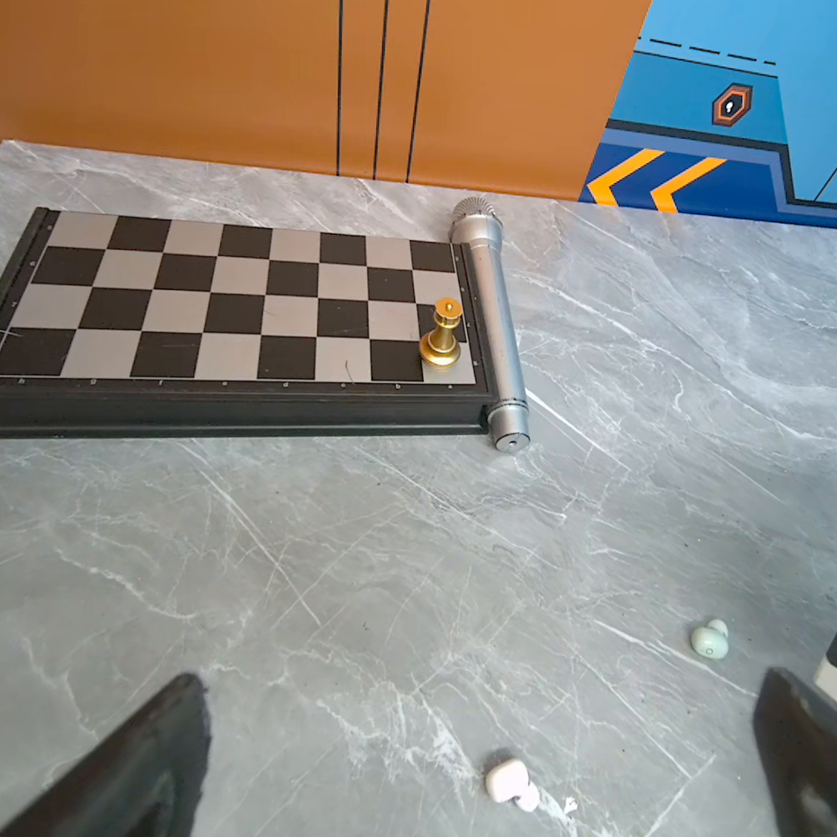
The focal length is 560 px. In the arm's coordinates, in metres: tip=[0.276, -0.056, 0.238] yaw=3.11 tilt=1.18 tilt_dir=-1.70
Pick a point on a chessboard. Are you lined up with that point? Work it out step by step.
Chessboard: pixel (150, 325)
Going straight down, the gripper lands at: (373, 828)
Error right in the image: about -0.172 m
Error up in the image: about 0.240 m
Image right, in the arm's axes = (cos(yaw), sin(yaw)) = (cos(3.11), sin(3.11)) = (-1.000, 0.032)
Image up, in the arm's axes = (-sin(yaw), cos(yaw)) = (-0.032, -1.000)
Move = error right * image right + error up * image up = -0.172 * (-1.000, 0.032) + 0.240 * (-0.032, -1.000) = (0.164, -0.246) m
Target = tip + move = (0.276, -0.056) + (0.164, -0.246) = (0.440, -0.302) m
Distance to move = sqrt(0.164^2 + (-0.246)^2) = 0.296 m
Lined up (within 0.02 m)? 0.296 >= 0.02, so no
